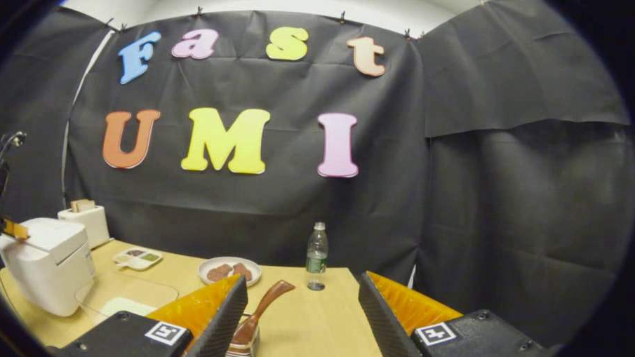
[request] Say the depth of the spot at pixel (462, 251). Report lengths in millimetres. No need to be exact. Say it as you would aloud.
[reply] six hundred eighty-nine millimetres
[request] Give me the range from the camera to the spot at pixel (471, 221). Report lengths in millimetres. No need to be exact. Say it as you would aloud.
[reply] six hundred eighty millimetres
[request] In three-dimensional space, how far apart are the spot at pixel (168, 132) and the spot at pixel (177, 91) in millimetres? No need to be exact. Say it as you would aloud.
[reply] two hundred fourteen millimetres
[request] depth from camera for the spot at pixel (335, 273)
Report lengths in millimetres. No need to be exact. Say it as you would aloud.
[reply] six hundred ninety-two millimetres
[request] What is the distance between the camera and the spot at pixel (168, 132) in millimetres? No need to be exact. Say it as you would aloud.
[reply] seven hundred fifty-four millimetres
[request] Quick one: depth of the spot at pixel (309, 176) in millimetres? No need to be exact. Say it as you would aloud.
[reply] eight hundred fifty-two millimetres
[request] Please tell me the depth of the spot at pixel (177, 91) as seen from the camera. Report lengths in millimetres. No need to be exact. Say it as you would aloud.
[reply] seven hundred sixty millimetres
